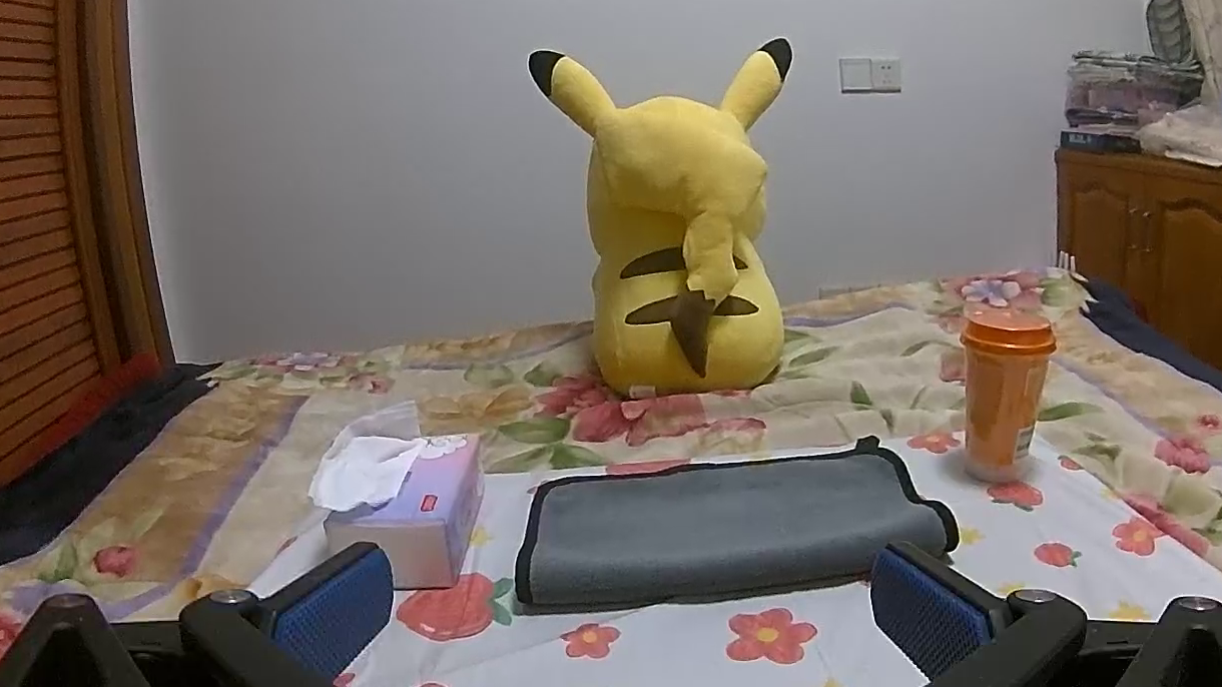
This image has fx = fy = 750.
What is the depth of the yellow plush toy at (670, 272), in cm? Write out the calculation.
Real size ≈ 36.0 cm
Endpoints: (662, 97), (677, 391)
Size in the image = √((677 - 662)² + (391 - 97)²) = 294 px
Distance = focal length · real size / size in the image = 750 · 36.0 / 294 = 91.8 cm
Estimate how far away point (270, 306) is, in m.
1.883
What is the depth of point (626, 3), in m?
1.724
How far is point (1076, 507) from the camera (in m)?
0.534
